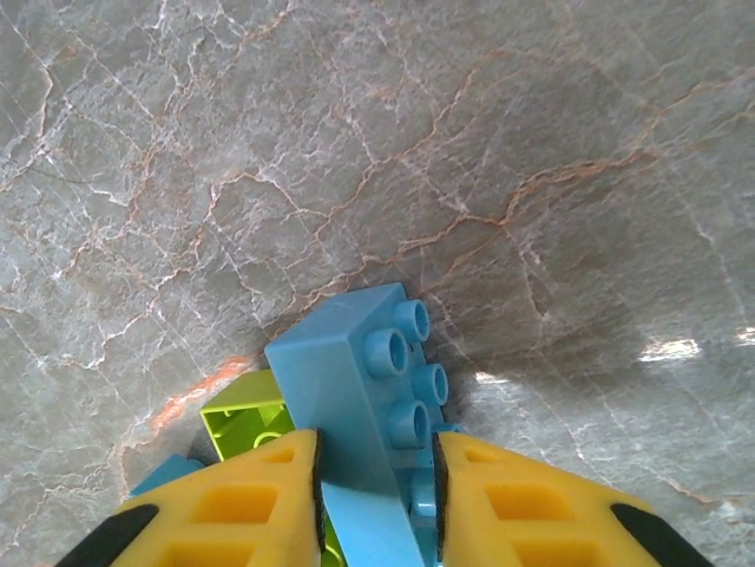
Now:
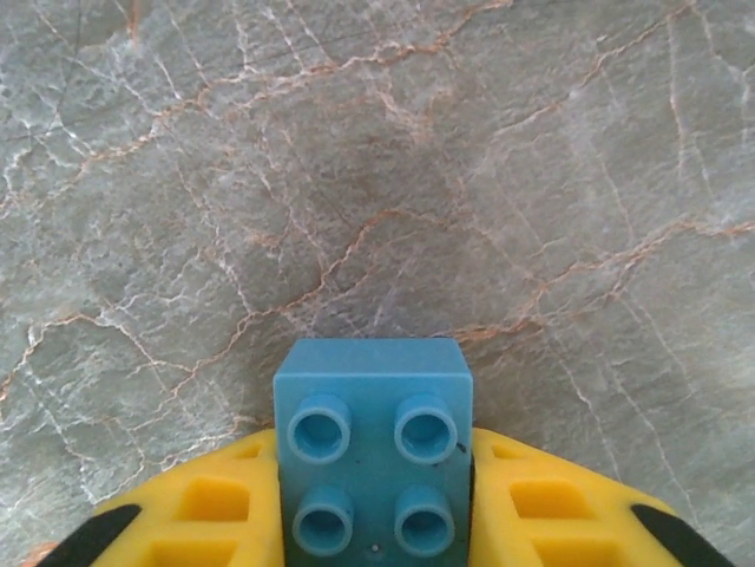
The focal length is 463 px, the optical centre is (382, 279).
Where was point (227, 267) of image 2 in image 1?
[352, 122]
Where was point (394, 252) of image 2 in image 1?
[501, 92]
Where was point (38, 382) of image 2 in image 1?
[219, 230]
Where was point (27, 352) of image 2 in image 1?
[211, 206]
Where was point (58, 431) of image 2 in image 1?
[235, 270]
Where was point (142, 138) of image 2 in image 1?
[281, 14]
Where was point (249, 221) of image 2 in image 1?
[369, 77]
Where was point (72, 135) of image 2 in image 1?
[230, 20]
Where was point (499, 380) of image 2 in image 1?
[609, 217]
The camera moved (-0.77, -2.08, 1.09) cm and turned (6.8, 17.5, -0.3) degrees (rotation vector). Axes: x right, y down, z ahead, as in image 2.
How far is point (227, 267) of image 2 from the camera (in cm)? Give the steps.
Match in image 1: (352, 122)
Lens distortion: small
Without the rotation = (352, 122) rotated by (-6.8, -17.5, 0.3) degrees = (207, 173)
Parallax in y = 173 - 267 = -94 px
Pixels from centre = 173 - 279 = -106 px
Depth = (focal length × move down - pixels from centre × move ahead) / parallax = (463 × (-2.08) - (-106) × 1.09) / (-94) = (-963.04 - (-115.54)) / (-94) = -847.5 / (-94) = 9.0 cm
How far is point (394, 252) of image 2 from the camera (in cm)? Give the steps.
Match in image 1: (501, 92)
Lens distortion: small
Without the rotation = (501, 92) rotated by (-6.8, -17.5, 0.3) degrees = (356, 158)
Parallax in y = 158 - 252 = -94 px
Pixels from centre = 158 - 279 = -121 px
Depth = (focal length × move down - pixels from centre × move ahead) / parallax = (463 × (-2.08) - (-121) × 1.09) / (-94) = (-963.04 - (-131.89)) / (-94) = -831.15 / (-94) = 8.8 cm
